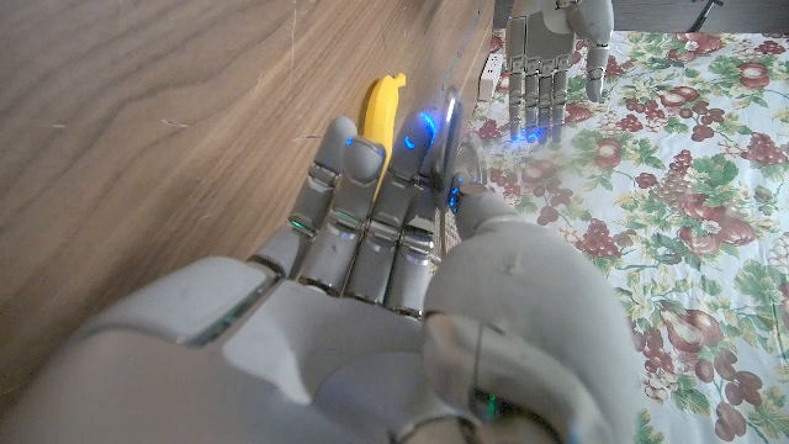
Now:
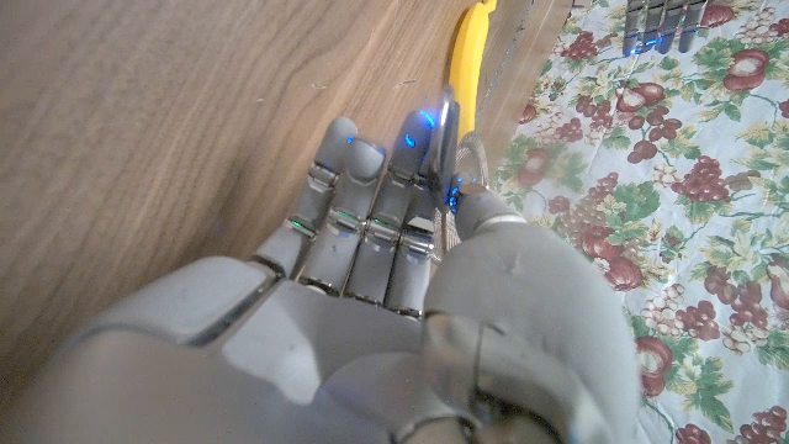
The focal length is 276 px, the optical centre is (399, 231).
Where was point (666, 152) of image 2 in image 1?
[565, 215]
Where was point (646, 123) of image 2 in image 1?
[547, 192]
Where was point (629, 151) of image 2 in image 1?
[537, 214]
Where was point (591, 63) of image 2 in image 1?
[497, 143]
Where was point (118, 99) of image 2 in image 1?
out of view
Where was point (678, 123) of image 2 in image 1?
[570, 192]
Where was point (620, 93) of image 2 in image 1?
[523, 167]
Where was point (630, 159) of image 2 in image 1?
[539, 222]
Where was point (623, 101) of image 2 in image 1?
[526, 174]
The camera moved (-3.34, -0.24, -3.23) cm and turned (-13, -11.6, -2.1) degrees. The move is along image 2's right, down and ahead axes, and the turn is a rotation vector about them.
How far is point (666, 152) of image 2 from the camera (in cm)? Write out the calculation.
Match in image 1: (565, 215)
Lens distortion: small
Corrected for the turn = (565, 215) rotated by (13, 11.6, 2.1) degrees = (665, 150)
Disparity in y = 150 − 152 = -2 px, too small to triangulate
Depth by eye ≈ 56.6 cm
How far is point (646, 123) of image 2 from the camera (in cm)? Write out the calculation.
Match in image 1: (547, 192)
Lens distortion: small, but non-square pixels can throw off triangulation
Depth by eye ≈ 59.5 cm
